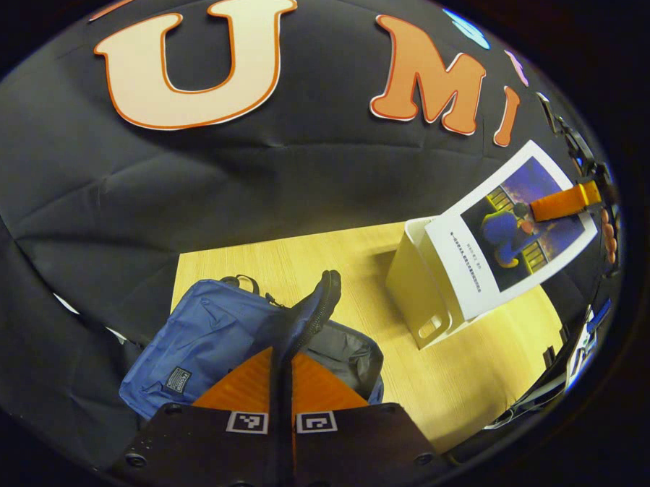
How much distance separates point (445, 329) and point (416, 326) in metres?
0.096

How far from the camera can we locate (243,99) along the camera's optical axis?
287 mm

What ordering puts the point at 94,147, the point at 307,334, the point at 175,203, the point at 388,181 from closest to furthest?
the point at 307,334 < the point at 94,147 < the point at 175,203 < the point at 388,181

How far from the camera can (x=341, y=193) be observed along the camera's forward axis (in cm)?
55.5

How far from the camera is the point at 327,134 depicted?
399 millimetres

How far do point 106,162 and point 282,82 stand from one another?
1.149ft

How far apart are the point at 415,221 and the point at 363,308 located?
0.249 meters

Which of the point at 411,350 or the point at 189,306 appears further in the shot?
the point at 411,350

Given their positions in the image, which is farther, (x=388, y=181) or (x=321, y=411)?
(x=388, y=181)

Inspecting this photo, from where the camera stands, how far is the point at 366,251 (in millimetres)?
653

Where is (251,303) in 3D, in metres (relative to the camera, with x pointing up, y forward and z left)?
(-0.122, 0.386, 0.129)

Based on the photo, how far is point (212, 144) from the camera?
0.339m

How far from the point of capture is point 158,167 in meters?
0.324

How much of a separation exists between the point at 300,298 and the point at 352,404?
455 mm

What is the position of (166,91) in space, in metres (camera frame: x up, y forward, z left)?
(0.279, 0.219, 0.221)

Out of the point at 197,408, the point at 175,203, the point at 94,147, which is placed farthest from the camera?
the point at 175,203

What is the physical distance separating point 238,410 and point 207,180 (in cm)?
44.7

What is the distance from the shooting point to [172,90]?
0.223 metres

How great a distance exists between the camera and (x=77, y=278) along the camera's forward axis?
12.82 inches

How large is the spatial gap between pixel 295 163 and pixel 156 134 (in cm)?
27.4

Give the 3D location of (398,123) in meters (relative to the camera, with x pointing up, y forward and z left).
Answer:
(0.287, 0.420, -0.172)

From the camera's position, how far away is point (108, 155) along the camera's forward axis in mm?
246

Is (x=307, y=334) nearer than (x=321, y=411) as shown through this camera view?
No
